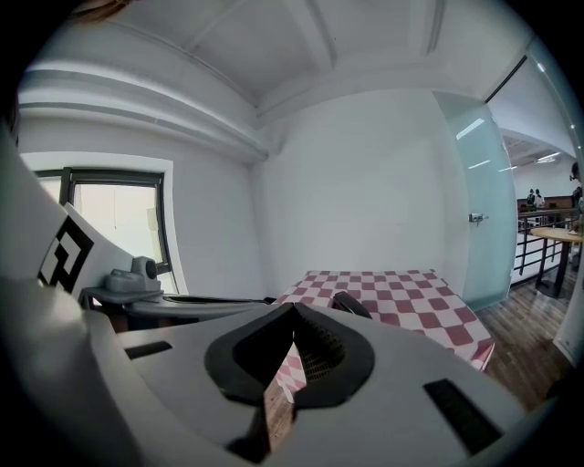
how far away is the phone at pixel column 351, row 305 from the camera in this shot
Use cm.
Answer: 42.7 cm
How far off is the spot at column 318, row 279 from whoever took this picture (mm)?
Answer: 814 mm
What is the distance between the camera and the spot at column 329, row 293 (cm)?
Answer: 62.9 cm
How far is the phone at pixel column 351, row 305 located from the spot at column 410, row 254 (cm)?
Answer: 112.9 cm
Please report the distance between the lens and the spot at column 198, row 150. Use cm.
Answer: 110.1 cm
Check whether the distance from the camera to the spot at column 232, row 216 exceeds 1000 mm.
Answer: yes
